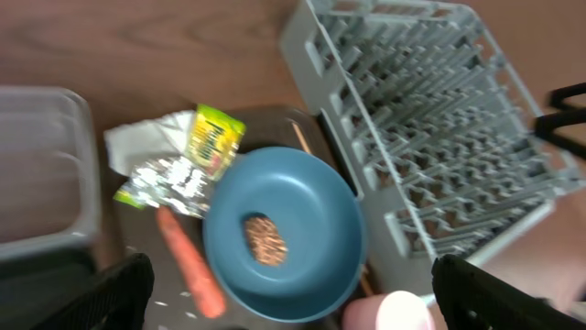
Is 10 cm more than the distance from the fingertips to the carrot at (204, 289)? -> No.
